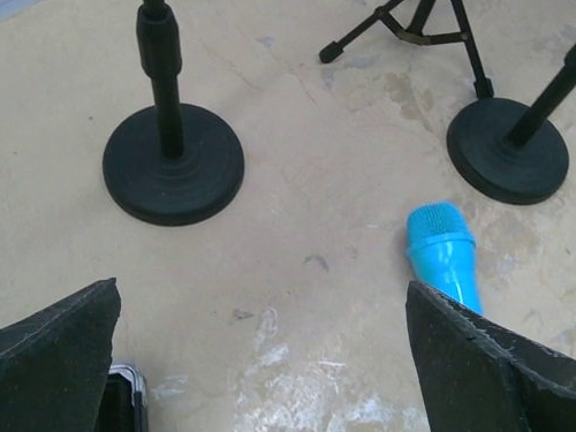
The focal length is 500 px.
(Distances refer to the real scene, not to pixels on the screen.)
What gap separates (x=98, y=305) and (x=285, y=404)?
0.725 ft

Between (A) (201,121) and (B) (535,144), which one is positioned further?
(B) (535,144)

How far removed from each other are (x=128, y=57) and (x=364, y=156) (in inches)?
9.12

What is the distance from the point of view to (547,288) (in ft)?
1.276

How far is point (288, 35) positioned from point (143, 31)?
0.800 ft

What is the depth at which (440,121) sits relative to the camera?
1.502 ft

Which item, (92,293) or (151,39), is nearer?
(92,293)

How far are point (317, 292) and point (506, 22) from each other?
1.281 feet

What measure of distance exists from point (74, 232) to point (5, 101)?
14.1 centimetres

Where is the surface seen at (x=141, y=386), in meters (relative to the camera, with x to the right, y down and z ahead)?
(-0.084, 0.098, 0.283)

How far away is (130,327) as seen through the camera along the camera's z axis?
0.333 meters

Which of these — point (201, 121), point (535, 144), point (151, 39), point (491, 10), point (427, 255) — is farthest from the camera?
point (491, 10)

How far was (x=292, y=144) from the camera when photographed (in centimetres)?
42.3

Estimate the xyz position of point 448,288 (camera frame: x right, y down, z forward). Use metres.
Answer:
(0.110, 0.050, 0.339)

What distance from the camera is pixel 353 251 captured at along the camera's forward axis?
0.382 m

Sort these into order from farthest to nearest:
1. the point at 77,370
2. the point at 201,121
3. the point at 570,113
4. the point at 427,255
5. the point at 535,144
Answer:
the point at 570,113
the point at 535,144
the point at 201,121
the point at 427,255
the point at 77,370

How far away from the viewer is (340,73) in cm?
47.1

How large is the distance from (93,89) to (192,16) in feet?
0.419

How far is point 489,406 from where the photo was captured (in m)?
0.090

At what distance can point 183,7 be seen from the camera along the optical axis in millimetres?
487

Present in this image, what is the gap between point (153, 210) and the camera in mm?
363

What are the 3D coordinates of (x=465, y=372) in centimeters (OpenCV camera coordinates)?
(3.7, 3.2, 10.1)

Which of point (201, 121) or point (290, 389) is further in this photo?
point (201, 121)
